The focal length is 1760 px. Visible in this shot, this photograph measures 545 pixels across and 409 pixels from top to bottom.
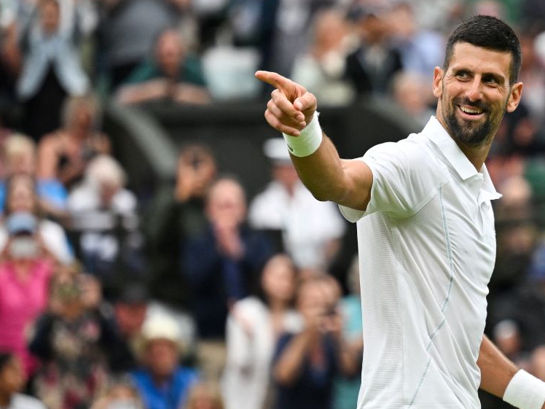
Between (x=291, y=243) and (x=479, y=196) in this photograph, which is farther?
(x=291, y=243)

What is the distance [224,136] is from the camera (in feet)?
46.7

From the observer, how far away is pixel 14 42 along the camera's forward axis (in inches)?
517

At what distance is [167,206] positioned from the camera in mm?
12096

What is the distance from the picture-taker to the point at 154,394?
11028 mm

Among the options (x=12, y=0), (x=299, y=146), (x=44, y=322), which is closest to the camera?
(x=299, y=146)

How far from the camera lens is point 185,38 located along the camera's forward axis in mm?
14554

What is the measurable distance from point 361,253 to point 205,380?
21.0ft

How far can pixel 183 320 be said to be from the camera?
11773mm

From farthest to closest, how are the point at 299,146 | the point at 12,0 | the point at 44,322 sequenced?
the point at 12,0, the point at 44,322, the point at 299,146

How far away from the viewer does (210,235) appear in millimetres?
11822

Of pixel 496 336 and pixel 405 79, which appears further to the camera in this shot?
pixel 405 79

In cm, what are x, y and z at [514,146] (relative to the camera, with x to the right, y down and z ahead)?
(192, -46, 1386)

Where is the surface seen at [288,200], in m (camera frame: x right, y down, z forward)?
(0.11, -0.03, 12.78)

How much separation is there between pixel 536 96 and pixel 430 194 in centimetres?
951

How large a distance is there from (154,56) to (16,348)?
3618 millimetres

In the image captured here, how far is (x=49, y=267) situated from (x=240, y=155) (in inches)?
129

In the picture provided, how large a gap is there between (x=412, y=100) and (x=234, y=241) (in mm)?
2772

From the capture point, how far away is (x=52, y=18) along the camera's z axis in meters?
13.3

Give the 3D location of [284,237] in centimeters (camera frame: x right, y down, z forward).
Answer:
(9, 23, 1244)

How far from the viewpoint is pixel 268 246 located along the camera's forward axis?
39.9 feet

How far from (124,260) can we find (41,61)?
2.07 meters

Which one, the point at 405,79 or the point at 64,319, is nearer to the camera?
the point at 64,319
